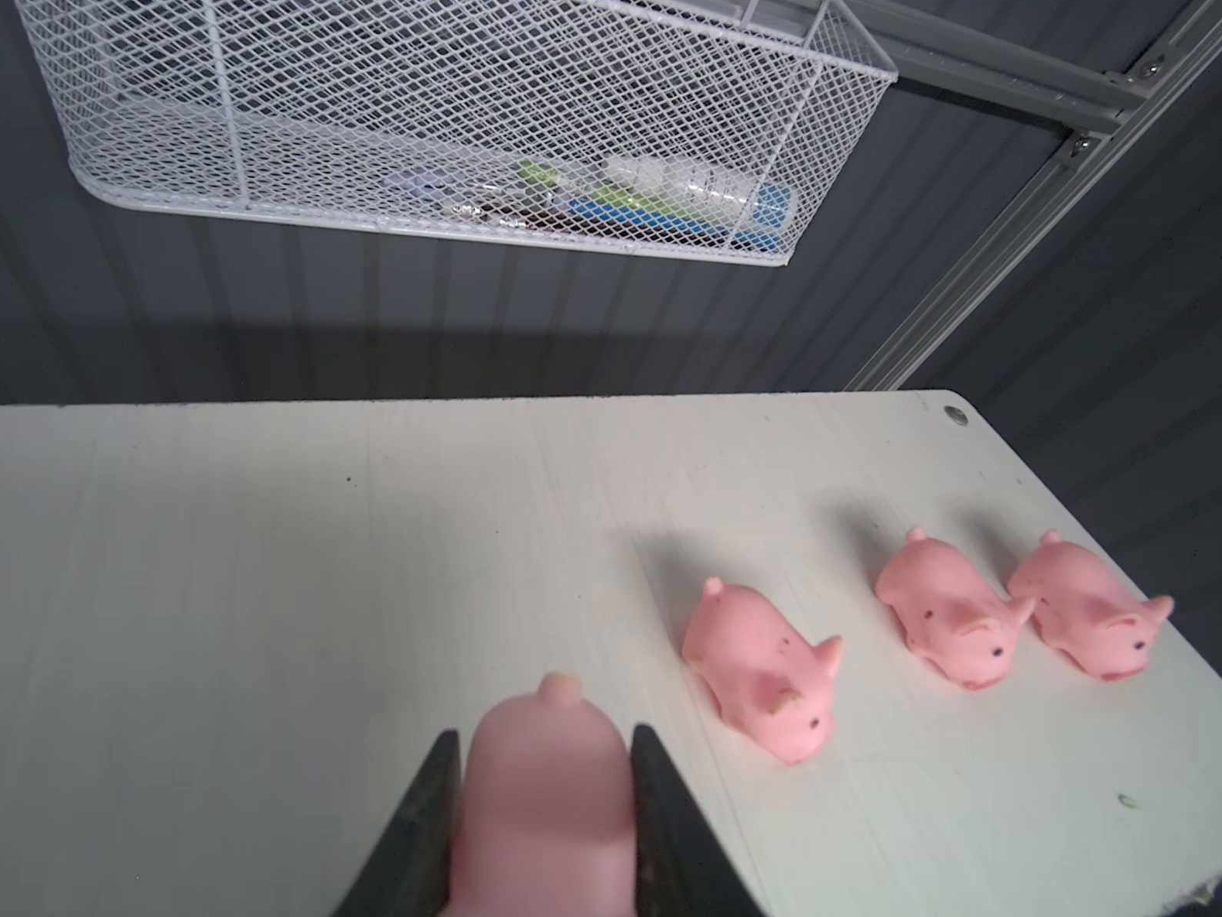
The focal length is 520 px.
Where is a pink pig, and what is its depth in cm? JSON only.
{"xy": [1092, 621], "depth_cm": 18.7}
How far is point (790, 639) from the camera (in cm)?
14.8
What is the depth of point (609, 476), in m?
0.202
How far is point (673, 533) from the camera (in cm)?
19.2
